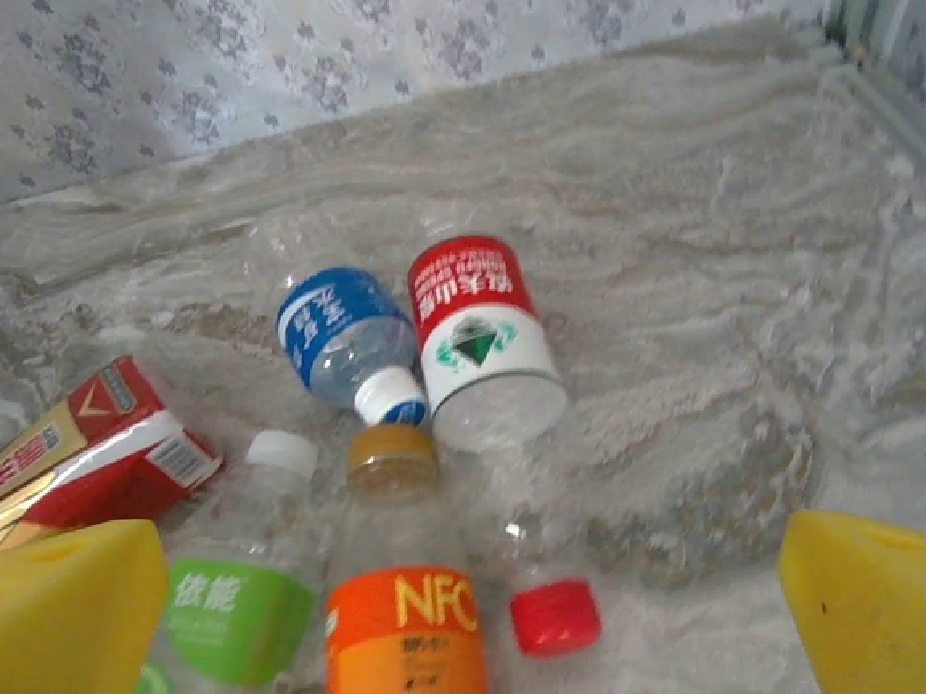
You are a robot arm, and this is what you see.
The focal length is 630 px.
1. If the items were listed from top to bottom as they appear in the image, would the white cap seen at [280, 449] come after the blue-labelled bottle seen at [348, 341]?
yes
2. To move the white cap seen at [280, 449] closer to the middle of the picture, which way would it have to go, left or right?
right
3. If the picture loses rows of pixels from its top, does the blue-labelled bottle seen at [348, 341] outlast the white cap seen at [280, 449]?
no
